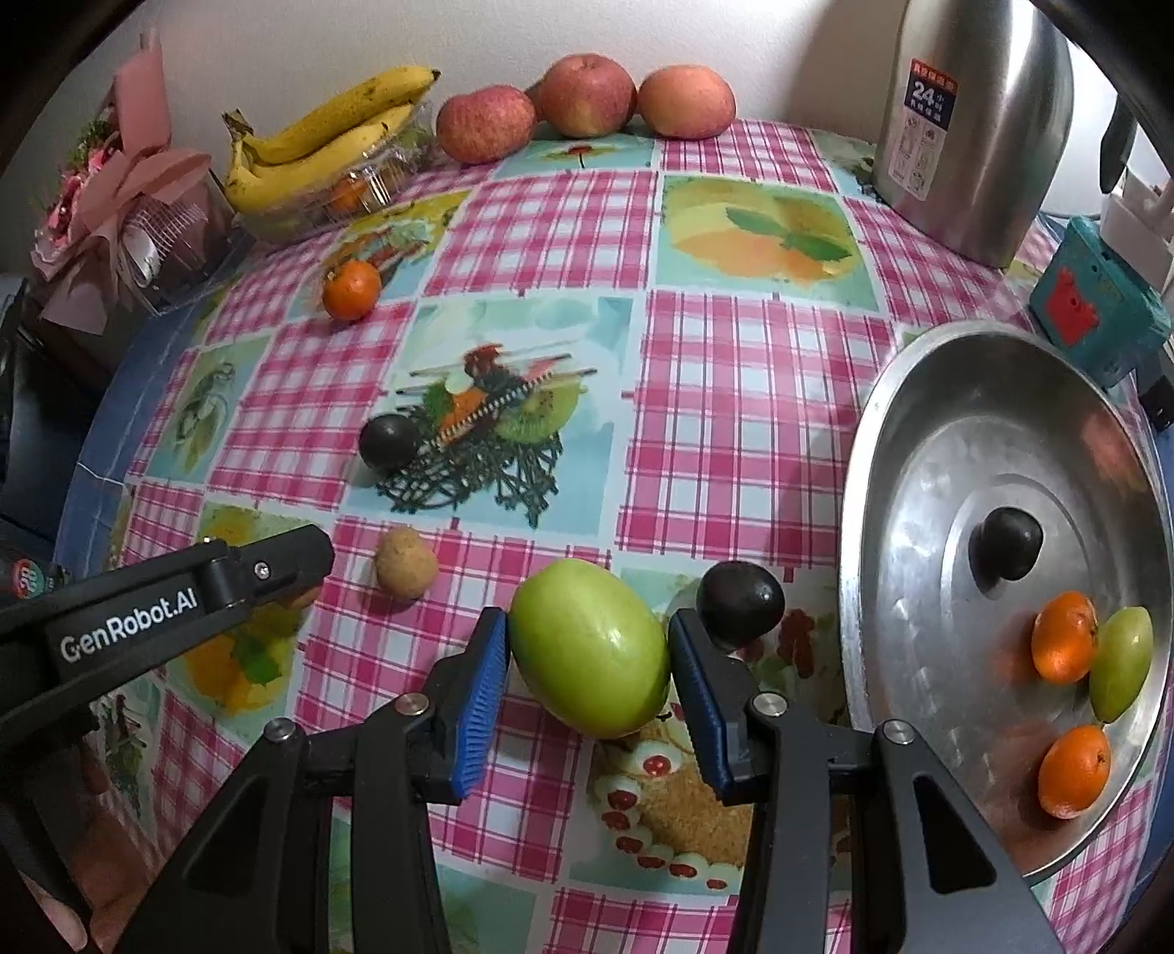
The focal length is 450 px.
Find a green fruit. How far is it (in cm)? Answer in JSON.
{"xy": [588, 647], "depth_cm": 10.2}
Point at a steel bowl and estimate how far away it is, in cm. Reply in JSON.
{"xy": [947, 664], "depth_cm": 11.8}
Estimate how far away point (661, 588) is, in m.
0.148
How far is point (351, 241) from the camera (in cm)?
26.2
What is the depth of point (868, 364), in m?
0.164
